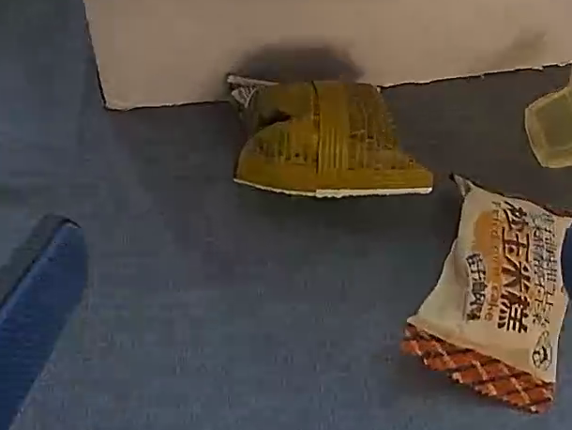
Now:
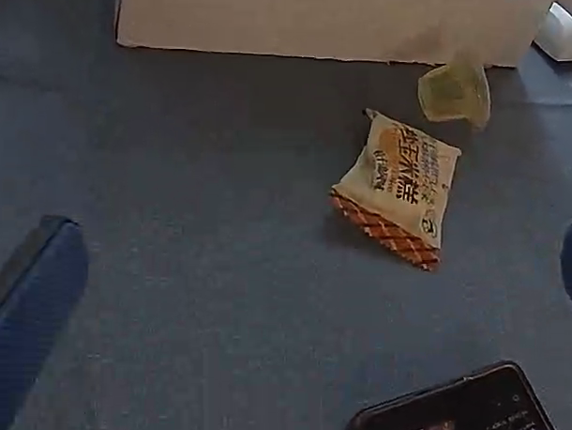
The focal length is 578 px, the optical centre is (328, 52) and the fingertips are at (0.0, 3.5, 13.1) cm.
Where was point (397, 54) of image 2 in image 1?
[491, 65]
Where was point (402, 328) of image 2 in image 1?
out of view
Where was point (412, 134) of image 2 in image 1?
[519, 215]
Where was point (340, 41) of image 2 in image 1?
[412, 62]
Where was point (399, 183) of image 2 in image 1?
[502, 306]
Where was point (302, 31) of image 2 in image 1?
[357, 55]
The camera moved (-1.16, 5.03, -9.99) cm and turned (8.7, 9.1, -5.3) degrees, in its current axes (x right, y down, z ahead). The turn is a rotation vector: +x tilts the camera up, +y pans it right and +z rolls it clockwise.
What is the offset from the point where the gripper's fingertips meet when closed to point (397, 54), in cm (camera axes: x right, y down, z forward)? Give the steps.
Same point in image 1: (491, 65)
Lens distortion: small
With the camera's turn undone = (491, 65) rotated by (-8.7, -9.1, 5.3) degrees = (391, 163)
Parallax in y = 163 − 54 = 109 px
Pixels from centre = 163 − 52 = 111 px
Depth = (focal length × move down − pixels from centre × move ahead) / parallax = (578 × 5.03 − 111 × (-9.99)) / 109 = (2907.34 − (-1108.89)) / 109 = 4016.23 / 109 = 36.8 cm
Right of the camera = (x − centre x) × depth / focal length = (397 − 328) × 36.8 / 578 = 4.4 cm
Down from the camera = (y − centre y) × depth / focal length = (54 − 52) × 36.8 / 578 = 0.1 cm
From the fingertips = (right, down, depth) − fingertips = (4.4, 0.1, 36.8) − (0.0, 3.5, 13.1) = (4.4, -3.4, 23.7) cm
Between the fingers? no
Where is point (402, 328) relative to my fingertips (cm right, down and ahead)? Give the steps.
Same point in image 1: out of view, so can't triangulate
Estimated depth ≈ 21.7 cm
Right of the camera ≈ 3.1 cm
Down from the camera ≈ 11.3 cm
From the fingertips = (right, down, depth) − fingertips = (3.1, 11.3, 21.7) − (0.0, 3.5, 13.1) = (3.1, 7.8, 8.6) cm
Between the fingers? no
